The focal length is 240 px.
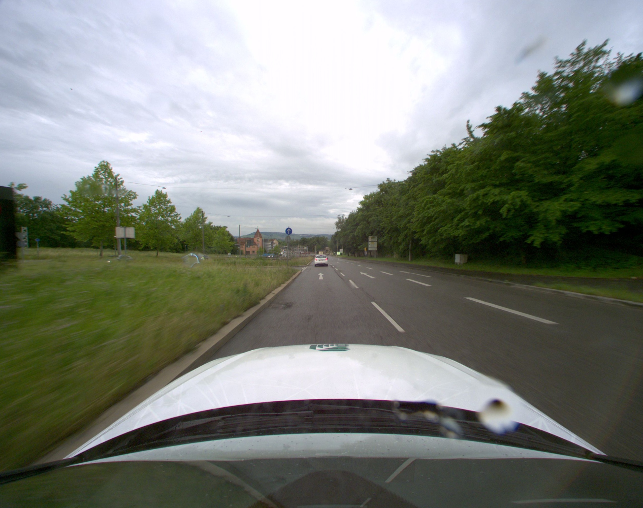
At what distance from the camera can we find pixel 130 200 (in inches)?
1482

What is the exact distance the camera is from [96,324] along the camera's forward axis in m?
3.43

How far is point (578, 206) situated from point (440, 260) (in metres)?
14.5

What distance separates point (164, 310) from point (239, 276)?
5193 millimetres

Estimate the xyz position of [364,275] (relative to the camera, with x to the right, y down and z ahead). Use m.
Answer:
(2.55, 1.51, 15.92)

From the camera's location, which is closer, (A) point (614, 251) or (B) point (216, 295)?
(B) point (216, 295)

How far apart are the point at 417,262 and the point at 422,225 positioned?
4.66 m

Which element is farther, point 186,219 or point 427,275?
point 186,219

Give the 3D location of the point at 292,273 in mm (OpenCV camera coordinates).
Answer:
(-2214, 1401, 15912)

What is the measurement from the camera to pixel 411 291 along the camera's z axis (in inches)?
362

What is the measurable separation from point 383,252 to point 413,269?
3833 centimetres

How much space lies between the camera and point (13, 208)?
7.15m

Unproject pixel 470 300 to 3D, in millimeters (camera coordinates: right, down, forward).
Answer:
(4472, 1461, 7447)

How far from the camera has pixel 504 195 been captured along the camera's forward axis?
13166 millimetres

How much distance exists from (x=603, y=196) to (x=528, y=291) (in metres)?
6.64

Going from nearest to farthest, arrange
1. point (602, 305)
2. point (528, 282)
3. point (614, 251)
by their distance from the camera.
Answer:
point (602, 305) → point (528, 282) → point (614, 251)

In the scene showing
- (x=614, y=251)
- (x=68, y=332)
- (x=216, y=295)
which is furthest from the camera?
(x=614, y=251)

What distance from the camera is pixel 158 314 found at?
390 centimetres

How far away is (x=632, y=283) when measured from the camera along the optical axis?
868 centimetres

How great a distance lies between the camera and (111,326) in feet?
10.6

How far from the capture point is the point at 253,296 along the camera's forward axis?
643cm

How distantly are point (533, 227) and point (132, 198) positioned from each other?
4932cm

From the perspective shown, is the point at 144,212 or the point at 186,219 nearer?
the point at 144,212
